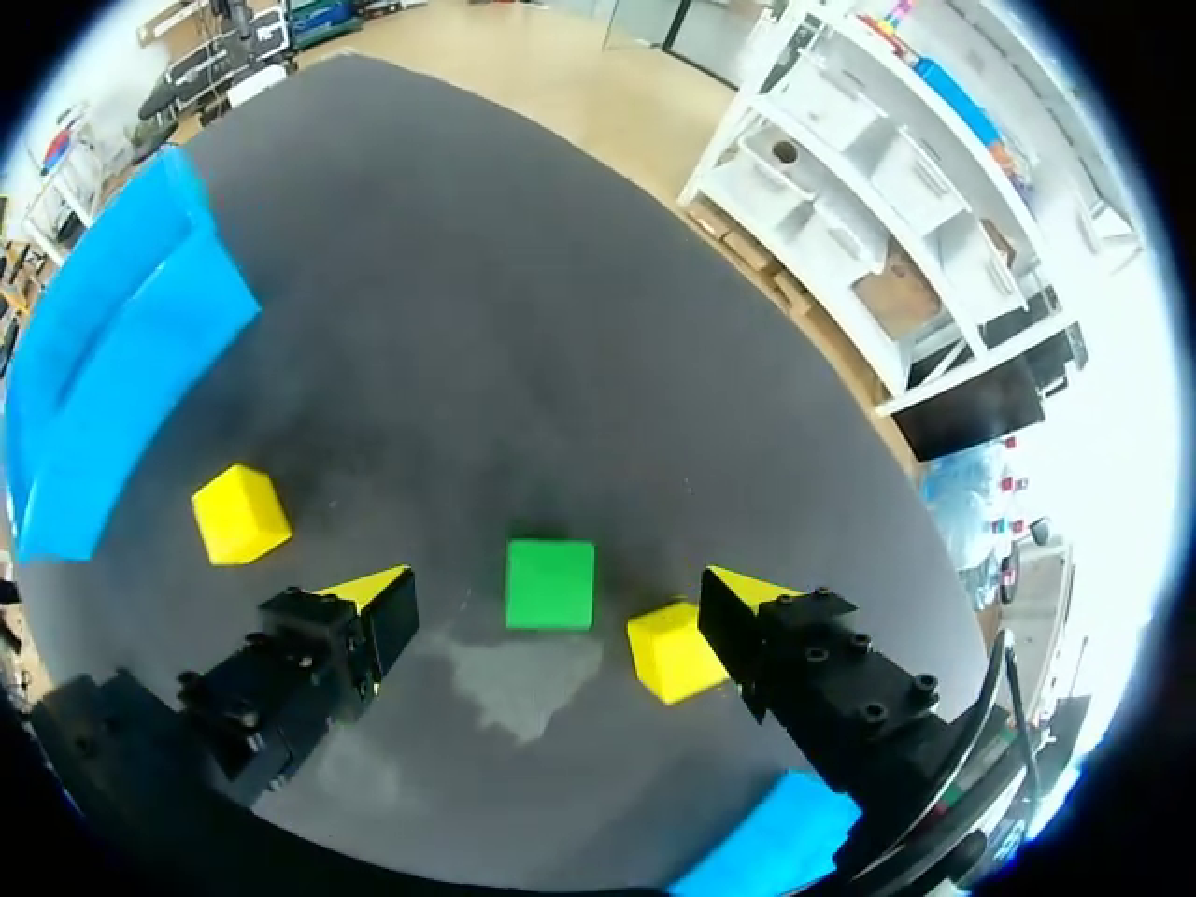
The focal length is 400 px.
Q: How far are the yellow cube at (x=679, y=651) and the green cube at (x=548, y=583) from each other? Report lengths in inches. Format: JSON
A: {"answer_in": 2.1}
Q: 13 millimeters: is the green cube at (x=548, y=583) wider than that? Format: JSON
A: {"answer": true}
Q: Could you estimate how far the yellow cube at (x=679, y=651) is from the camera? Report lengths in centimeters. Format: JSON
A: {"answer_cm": 12.4}
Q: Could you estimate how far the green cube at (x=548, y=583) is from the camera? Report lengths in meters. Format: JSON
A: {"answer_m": 0.124}
